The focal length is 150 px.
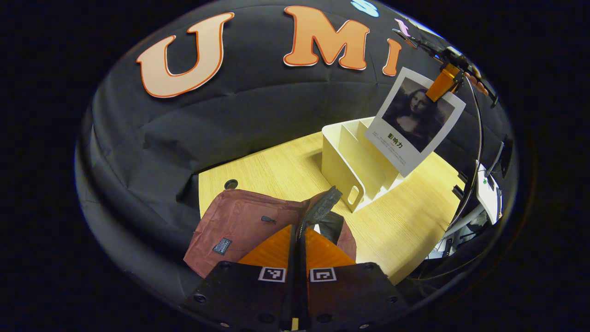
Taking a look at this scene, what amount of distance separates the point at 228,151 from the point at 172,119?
10.53 inches

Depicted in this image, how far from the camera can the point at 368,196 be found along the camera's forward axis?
442mm

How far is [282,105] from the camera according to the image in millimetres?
469

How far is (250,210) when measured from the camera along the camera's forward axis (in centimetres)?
33.1

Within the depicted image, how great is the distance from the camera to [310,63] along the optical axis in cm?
35.5

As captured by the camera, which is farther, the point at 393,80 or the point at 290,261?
the point at 393,80

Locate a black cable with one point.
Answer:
(481,139)

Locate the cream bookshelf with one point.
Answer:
(355, 166)

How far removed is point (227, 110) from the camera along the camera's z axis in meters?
0.391

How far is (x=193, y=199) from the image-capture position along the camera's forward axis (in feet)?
1.505

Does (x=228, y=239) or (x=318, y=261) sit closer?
(x=318, y=261)

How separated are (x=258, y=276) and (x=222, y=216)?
302mm

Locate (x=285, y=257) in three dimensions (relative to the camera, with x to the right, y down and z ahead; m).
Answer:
(-0.006, 0.069, 0.085)

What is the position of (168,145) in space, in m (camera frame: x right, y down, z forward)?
(-0.424, -0.090, 0.359)

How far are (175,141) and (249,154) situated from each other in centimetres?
32.1

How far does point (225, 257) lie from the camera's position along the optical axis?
23.1 cm

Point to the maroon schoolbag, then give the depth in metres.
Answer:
[239,221], 0.307 metres

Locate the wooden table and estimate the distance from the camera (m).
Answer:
[276, 161], 0.599 m

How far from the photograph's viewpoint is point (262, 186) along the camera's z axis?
0.515 m

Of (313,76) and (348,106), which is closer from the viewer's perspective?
(313,76)

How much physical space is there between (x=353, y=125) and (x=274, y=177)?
35.5 centimetres
